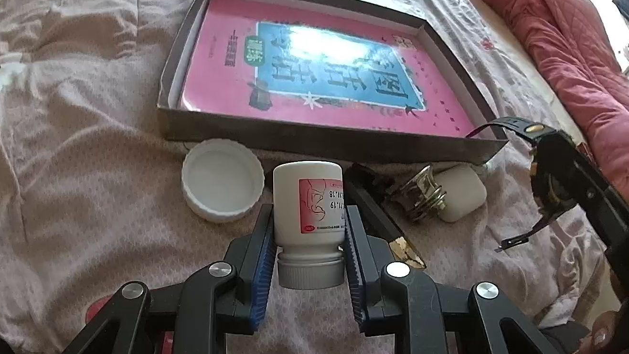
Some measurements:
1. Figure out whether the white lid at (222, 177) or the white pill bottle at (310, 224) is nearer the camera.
the white pill bottle
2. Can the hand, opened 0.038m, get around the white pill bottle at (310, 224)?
yes
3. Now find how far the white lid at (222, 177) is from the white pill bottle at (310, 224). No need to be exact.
9cm
